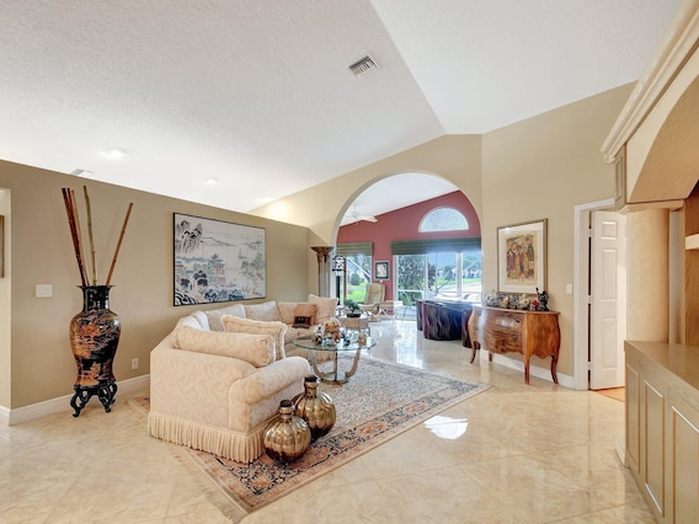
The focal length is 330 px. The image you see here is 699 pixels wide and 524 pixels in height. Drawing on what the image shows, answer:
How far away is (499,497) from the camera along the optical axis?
6.62 ft

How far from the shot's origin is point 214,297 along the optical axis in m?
4.76

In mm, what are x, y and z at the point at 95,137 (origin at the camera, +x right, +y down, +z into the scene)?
(-2963, -1455, 3771)

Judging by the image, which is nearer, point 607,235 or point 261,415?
point 261,415

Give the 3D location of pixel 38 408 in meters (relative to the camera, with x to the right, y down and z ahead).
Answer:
(-2.87, 1.35, 2.97)

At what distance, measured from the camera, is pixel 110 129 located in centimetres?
367

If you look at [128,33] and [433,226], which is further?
[433,226]

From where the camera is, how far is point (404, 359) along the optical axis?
5.14 metres

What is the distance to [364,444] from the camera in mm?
2575

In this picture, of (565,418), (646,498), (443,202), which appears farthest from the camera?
(443,202)

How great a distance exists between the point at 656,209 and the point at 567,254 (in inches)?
73.3

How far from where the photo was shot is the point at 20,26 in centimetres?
229

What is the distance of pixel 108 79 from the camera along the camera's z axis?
9.55 ft

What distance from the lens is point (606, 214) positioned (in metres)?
3.93

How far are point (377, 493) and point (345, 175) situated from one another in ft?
17.9

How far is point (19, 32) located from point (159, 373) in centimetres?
273

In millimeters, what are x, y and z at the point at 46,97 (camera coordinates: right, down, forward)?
(-2842, -1538, 3013)

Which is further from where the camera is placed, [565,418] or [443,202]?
[443,202]

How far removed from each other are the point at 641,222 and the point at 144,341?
4791 millimetres

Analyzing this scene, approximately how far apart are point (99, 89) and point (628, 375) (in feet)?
15.9

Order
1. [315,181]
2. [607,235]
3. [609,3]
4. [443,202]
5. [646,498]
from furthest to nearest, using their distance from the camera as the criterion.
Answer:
1. [443,202]
2. [315,181]
3. [607,235]
4. [609,3]
5. [646,498]

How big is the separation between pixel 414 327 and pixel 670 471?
6.53 metres

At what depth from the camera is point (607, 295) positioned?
3.96 meters
